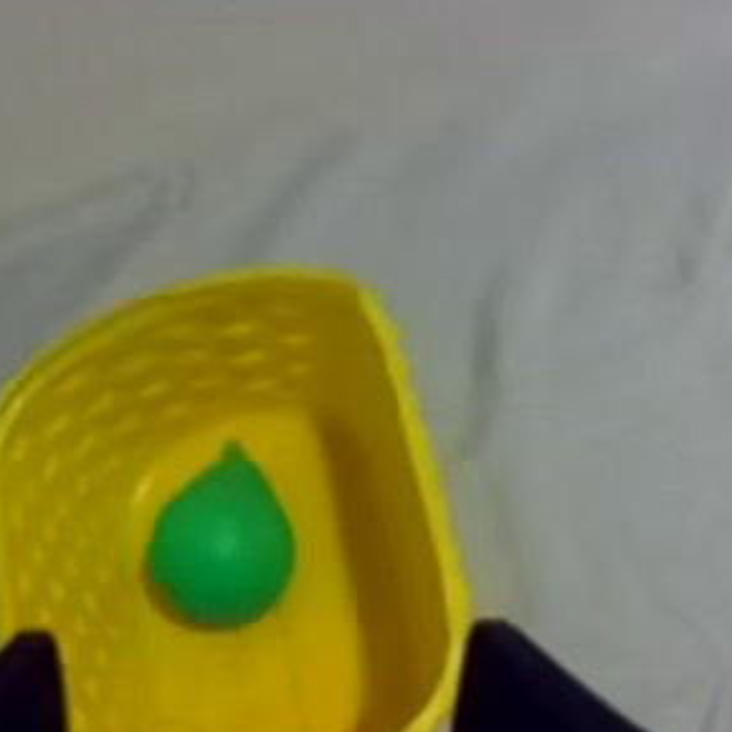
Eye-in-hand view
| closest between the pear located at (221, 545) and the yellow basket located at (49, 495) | the pear |
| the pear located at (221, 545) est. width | 2.6 inches |
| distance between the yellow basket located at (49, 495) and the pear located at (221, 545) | 4.4 inches |
